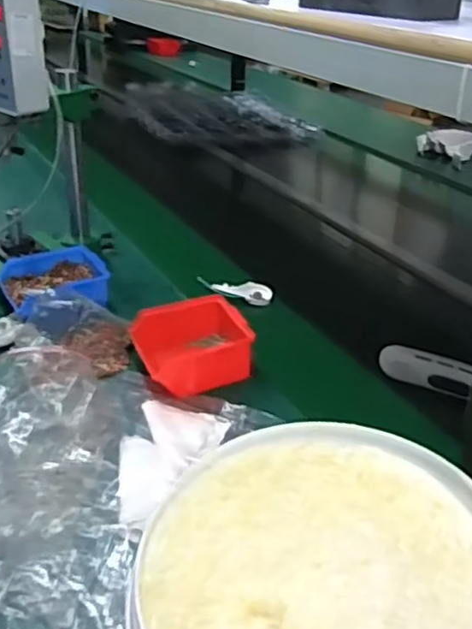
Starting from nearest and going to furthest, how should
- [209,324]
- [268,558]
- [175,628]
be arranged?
[175,628]
[268,558]
[209,324]

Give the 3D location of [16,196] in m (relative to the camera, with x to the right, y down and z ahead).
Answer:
(-0.364, -0.205, 1.115)

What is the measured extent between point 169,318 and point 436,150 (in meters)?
1.246

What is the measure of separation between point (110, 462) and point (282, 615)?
1.203 feet

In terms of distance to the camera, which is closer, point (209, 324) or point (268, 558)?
point (268, 558)

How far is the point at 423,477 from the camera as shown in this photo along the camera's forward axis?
46.2cm

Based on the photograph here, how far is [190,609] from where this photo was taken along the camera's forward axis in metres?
0.394

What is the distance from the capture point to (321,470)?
1.562 feet

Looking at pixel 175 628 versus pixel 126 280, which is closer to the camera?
pixel 175 628

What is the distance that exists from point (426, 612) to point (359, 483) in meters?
0.100

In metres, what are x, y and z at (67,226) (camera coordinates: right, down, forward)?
(-0.297, -0.165, 1.185)

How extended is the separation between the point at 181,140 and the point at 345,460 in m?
1.558

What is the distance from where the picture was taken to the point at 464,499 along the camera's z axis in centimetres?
43.7

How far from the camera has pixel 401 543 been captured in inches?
16.92

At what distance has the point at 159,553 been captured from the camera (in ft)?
1.338

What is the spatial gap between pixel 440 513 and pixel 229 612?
0.153 m

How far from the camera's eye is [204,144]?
1849 mm

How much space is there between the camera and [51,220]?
117.4 cm

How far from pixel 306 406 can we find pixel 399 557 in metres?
0.639

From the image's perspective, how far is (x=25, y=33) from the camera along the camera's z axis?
0.814 meters

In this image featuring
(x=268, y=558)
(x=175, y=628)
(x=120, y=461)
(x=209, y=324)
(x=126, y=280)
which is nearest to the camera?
(x=175, y=628)

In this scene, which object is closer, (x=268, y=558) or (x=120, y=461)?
(x=268, y=558)

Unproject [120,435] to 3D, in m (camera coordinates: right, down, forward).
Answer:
(-0.123, 0.128, 0.753)
